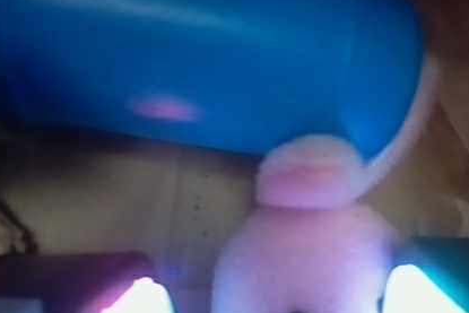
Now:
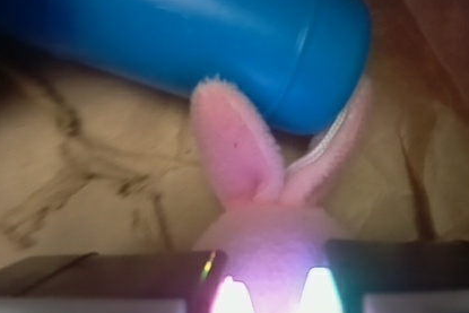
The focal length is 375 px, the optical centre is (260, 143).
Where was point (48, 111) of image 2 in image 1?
moved
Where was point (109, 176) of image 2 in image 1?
moved
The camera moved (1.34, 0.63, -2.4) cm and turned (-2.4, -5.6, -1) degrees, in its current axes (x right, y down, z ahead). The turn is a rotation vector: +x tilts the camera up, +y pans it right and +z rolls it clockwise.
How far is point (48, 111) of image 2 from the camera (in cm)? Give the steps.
Match in image 1: it moved, so can't triangulate
Depth by eye ≈ 8.6 cm
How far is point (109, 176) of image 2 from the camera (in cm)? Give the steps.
Match in image 1: it moved, so can't triangulate
Depth by eye ≈ 8.7 cm
